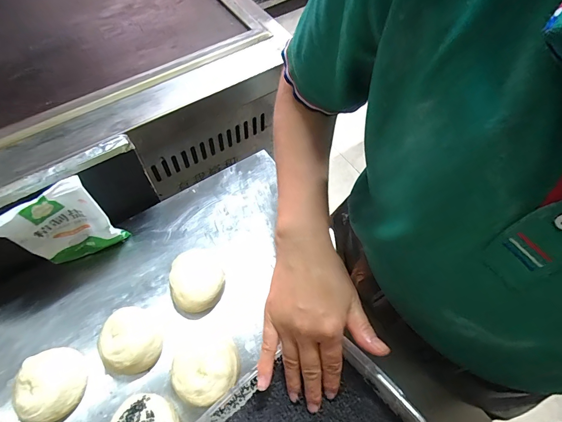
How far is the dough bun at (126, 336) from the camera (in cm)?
41.6
